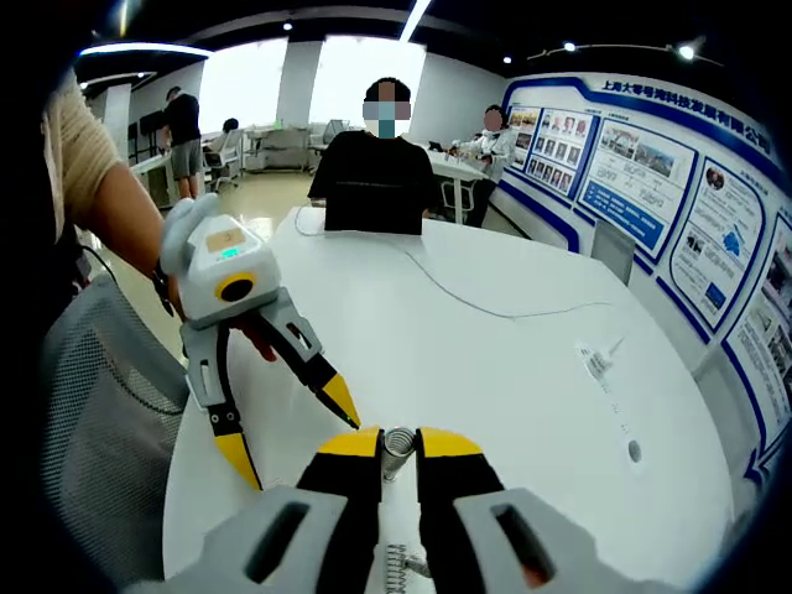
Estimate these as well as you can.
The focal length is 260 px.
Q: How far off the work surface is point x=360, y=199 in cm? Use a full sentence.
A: Measured up from the work surface, point x=360, y=199 is at 7.9 cm.
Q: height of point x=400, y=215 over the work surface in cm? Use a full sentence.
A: Relative to the work surface, the height of point x=400, y=215 is 5.0 cm.
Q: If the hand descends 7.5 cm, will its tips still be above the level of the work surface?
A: yes
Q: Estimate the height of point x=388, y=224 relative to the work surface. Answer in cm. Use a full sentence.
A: Measured up from the work surface, point x=388, y=224 is at 2.3 cm.
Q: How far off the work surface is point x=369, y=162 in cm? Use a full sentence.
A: Measured up from the work surface, point x=369, y=162 is at 13.9 cm.
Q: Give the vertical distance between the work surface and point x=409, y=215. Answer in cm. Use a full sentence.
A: Relative to the work surface, the height of point x=409, y=215 is 5.2 cm.
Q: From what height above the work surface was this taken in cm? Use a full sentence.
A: The camera is 24.9 cm above the work surface.
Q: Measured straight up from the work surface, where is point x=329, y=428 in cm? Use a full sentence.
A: Point x=329, y=428 is 0.0 cm above the work surface.
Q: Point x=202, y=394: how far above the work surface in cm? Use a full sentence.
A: Measured up from the work surface, point x=202, y=394 is at 9.3 cm.
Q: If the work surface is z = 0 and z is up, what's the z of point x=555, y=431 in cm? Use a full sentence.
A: Point x=555, y=431 is 0.0 cm above the work surface.
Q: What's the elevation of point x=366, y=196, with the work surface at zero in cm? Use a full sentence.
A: Measured up from the work surface, point x=366, y=196 is at 8.8 cm.
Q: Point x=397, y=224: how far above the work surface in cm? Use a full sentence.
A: Measured up from the work surface, point x=397, y=224 is at 2.6 cm.
